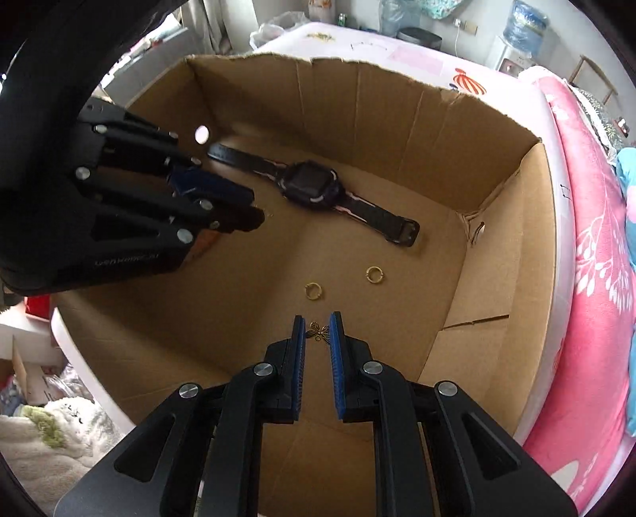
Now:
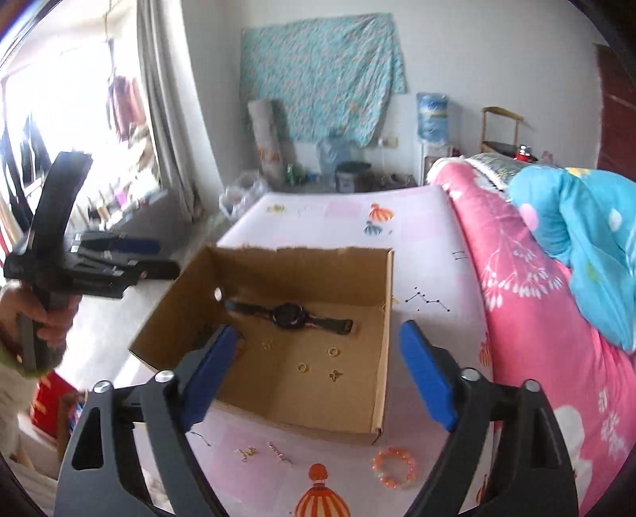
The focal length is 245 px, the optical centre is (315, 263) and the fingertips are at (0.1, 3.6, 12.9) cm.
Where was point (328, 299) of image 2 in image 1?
[387, 174]
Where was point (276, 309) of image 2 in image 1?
[290, 169]
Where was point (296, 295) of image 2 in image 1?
[330, 153]
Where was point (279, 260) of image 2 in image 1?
[313, 84]
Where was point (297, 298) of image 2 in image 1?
[330, 158]
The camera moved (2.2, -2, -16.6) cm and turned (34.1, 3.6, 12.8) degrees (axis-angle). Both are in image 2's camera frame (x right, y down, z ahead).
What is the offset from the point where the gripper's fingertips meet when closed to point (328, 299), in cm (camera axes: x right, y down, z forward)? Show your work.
Match in image 1: (387, 174)
Lens distortion: small
With the camera's turn undone = (387, 174) rotated by (-34.1, -3.6, -12.8) degrees = (363, 312)
Shift in x = 363 − 328 = 35 px
Pixels from centre = 363 − 315 = 48 px
Depth = (focal length × move right − pixels from centre × move ahead) / shift = (245 × 2.2 − 48 × (-16.6)) / 35 = (539 − (-796.8)) / 35 = 1335.8 / 35 = 38.2 cm
Right of the camera = (x − centre x) × depth / focal length = (328 − 315) × 38.2 / 245 = 2.0 cm
Down from the camera = (y − centre y) × depth / focal length = (299 − 263) × 38.2 / 245 = 5.6 cm
From the fingertips = (right, down, depth) − fingertips = (2.0, 5.6, 38.2) − (0.1, 3.6, 12.9) = (1.9, 2.0, 25.3) cm
Between the fingers? no
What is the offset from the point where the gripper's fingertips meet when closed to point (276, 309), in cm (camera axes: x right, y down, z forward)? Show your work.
Match in image 1: (290, 169)
Lens distortion: too large to triangulate
Depth ≈ 37.3 cm
Right of the camera ≈ -6.1 cm
Down from the camera ≈ 7.2 cm
From the fingertips = (right, down, depth) − fingertips = (-6.1, 7.2, 37.3) − (0.1, 3.6, 12.9) = (-6.2, 3.6, 24.4) cm
Between the fingers? no
